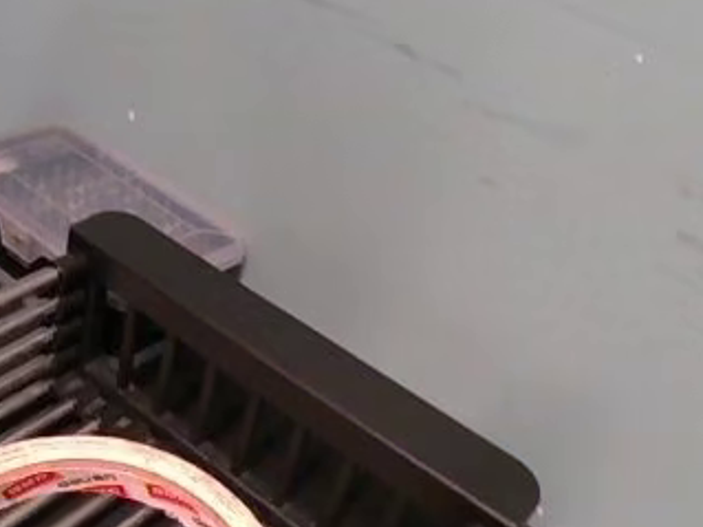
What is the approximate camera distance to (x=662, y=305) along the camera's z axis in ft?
1.121

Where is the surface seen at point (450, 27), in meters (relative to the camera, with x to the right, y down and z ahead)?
(0.038, -0.093, 0.359)

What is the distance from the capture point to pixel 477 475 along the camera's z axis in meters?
0.298

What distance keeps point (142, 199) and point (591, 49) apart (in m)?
0.236

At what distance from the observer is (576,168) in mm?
346

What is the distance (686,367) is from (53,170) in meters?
0.329

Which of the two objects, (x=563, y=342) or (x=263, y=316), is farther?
(x=563, y=342)

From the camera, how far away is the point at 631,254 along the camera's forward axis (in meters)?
0.343

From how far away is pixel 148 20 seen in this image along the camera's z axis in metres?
0.458

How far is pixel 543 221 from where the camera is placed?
0.360m

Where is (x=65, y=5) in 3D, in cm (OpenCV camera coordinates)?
(-16.4, -14.7, 49.3)

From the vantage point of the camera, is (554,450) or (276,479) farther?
(554,450)

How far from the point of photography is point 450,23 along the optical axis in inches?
14.13

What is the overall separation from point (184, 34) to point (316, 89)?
0.087m

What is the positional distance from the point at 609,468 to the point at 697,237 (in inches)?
4.31

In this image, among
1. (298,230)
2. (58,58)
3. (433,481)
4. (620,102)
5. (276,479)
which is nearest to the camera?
(433,481)

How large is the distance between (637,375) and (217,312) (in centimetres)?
16.9

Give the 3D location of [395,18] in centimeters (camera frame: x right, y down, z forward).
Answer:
(1.7, -10.1, 37.2)

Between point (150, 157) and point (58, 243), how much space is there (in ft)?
0.298

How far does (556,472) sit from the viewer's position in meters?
0.393

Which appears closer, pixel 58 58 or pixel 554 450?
pixel 554 450

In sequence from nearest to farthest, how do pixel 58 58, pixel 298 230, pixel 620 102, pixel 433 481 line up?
pixel 433 481 < pixel 620 102 < pixel 298 230 < pixel 58 58

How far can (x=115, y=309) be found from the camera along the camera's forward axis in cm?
39.0
